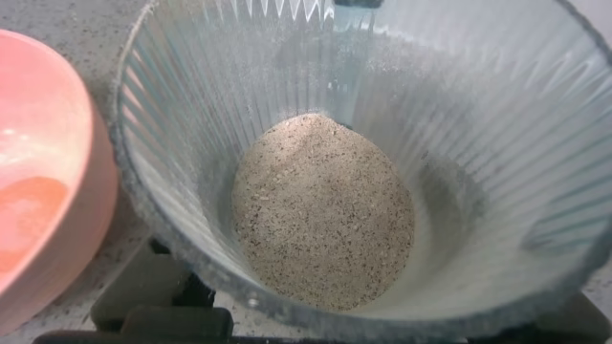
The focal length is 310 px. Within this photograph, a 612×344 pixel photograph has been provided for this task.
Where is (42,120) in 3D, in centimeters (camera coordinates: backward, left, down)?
(-16.7, 14.2, -3.0)

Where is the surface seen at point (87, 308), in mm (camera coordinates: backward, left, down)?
(-158, 111, 68)

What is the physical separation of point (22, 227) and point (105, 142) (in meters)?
0.087

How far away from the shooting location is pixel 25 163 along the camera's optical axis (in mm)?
176

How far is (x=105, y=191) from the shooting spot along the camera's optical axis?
134 millimetres

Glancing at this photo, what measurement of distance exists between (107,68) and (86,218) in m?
0.155

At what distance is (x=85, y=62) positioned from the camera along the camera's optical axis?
227 mm

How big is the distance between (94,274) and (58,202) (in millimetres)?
47

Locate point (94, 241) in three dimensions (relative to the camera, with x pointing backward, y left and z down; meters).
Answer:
(-0.133, 0.091, 0.029)

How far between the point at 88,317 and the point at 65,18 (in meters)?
0.232

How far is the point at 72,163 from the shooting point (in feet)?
0.582

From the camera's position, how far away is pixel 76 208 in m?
0.110

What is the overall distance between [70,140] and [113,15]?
0.454ft

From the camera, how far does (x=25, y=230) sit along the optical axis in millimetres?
167

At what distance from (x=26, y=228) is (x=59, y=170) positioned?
0.115ft

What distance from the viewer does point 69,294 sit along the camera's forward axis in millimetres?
160

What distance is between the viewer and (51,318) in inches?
6.09

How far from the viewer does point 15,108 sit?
16.4 centimetres
